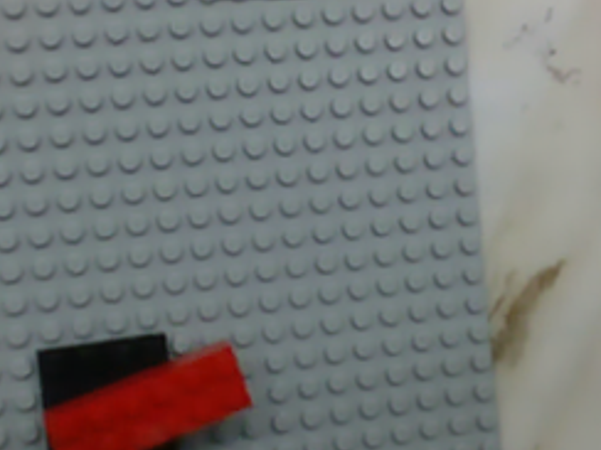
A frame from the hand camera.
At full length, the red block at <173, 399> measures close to 4.8 cm.
